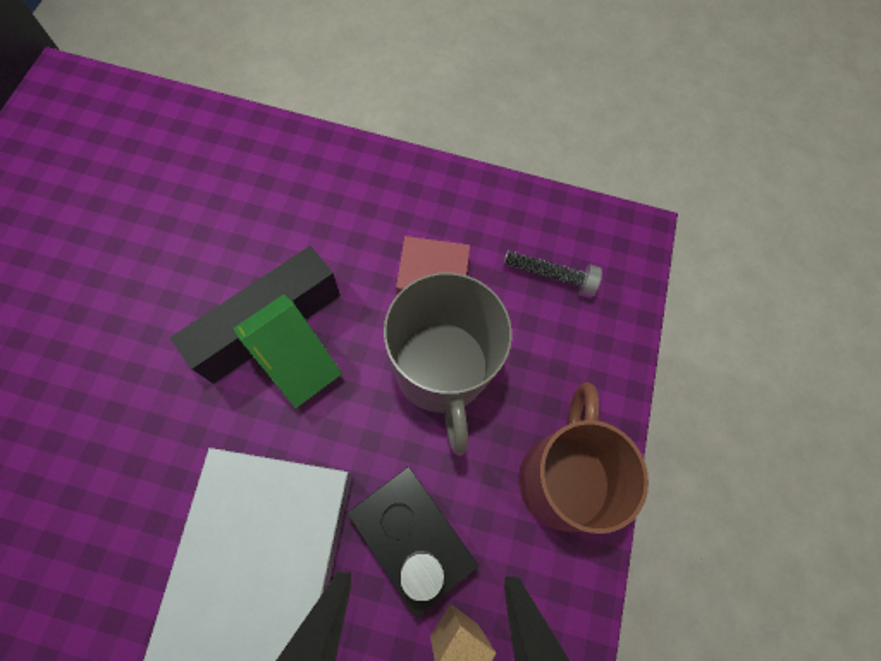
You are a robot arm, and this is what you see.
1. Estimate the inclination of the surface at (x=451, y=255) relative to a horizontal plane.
0 deg.
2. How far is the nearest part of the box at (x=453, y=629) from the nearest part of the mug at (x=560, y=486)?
9 cm.
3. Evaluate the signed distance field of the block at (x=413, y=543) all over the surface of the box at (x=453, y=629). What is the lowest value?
1 cm.
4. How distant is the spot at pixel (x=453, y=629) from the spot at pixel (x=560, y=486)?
15 cm.
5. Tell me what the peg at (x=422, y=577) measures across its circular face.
3 cm.
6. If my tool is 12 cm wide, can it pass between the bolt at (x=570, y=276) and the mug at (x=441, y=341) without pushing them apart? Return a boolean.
False
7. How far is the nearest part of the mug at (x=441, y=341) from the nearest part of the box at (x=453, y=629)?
11 cm.
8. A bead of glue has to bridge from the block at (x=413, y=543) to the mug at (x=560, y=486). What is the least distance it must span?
6 cm.
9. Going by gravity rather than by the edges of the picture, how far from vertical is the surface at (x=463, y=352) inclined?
90 deg.
